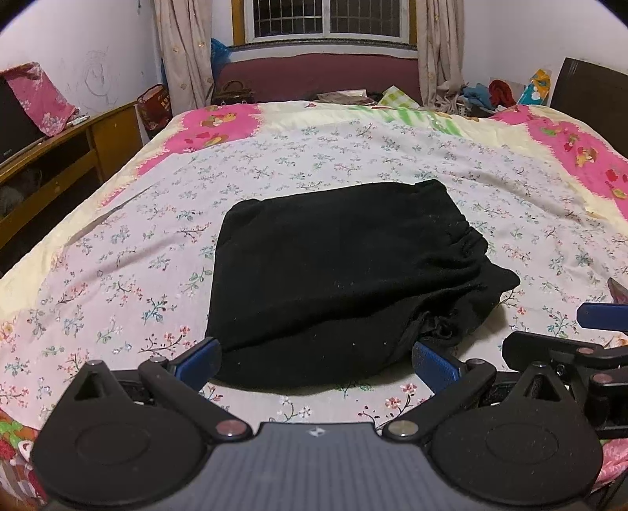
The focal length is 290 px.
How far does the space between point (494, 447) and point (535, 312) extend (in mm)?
319

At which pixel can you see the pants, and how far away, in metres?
(345,275), 0.261 metres

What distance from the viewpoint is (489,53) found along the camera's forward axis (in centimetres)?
147.9

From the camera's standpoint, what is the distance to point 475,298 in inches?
8.93

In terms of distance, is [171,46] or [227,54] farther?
[227,54]

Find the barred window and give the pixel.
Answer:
(325, 19)

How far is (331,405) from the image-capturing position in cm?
21.0

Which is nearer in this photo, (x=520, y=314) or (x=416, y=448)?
(x=416, y=448)

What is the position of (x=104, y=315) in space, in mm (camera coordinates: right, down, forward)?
(-251, 52, 279)

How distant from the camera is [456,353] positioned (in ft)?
0.784

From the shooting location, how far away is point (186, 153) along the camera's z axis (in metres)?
0.690

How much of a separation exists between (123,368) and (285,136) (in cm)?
65.8

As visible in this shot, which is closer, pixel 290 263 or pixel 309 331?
pixel 309 331

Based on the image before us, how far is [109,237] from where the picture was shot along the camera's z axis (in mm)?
403

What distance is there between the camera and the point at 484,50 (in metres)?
1.481

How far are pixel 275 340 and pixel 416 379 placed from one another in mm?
120

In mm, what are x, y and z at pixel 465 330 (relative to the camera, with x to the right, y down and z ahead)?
(122, 48, 213)

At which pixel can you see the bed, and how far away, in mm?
(117, 251), 375 mm

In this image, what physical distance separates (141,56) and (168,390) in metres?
2.557

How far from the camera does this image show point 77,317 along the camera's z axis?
275 mm

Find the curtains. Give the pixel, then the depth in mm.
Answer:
[184,51], 1515 mm
